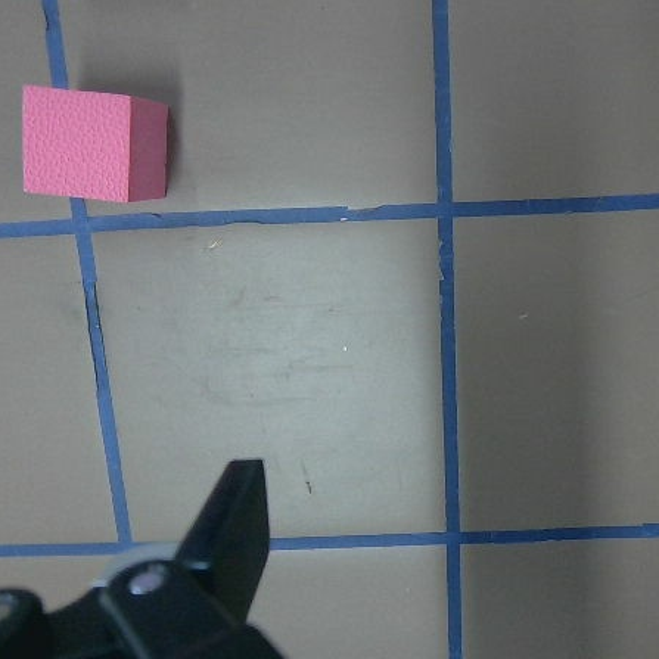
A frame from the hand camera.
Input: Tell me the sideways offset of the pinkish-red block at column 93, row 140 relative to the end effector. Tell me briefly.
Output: Around 20.1 centimetres to the left.
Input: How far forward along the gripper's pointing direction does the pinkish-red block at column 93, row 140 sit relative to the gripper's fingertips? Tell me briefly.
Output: The pinkish-red block at column 93, row 140: 24.1 centimetres.
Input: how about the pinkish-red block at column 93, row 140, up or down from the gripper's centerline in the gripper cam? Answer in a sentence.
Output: Shift up.
